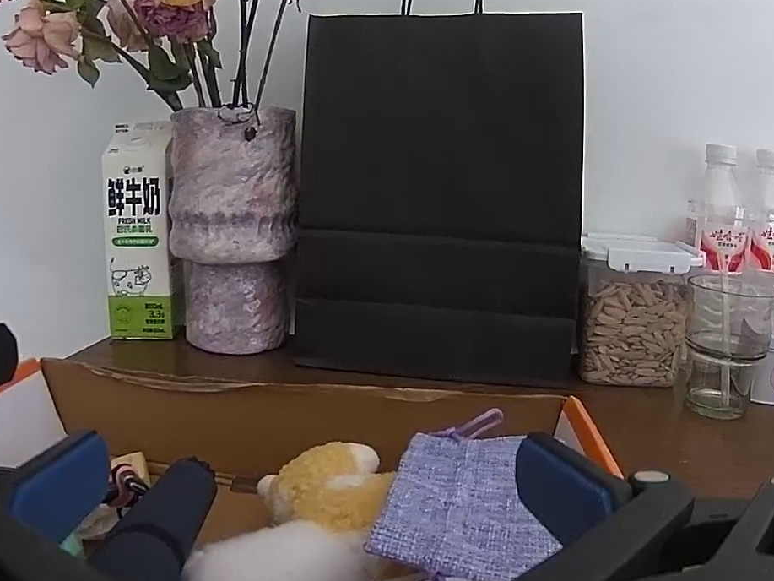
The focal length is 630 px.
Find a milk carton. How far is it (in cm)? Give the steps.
Position in the image: (142, 269)
Opposite edges: (136, 123), (146, 338)
Span in pixels = √((146 - 136)² + (338 - 123)²) = 215 px
Real span ≈ 23.3 cm
Distance = focal length · real span / span in pixels = 630 · 23.3 / 215 = 68.3 cm
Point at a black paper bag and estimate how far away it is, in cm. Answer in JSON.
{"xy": [437, 262], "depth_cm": 54.0}
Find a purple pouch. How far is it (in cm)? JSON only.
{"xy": [456, 518], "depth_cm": 21.0}
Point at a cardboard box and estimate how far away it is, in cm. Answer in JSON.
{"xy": [245, 430], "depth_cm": 35.9}
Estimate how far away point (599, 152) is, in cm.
57.9
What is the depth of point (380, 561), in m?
0.224
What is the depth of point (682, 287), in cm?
48.1
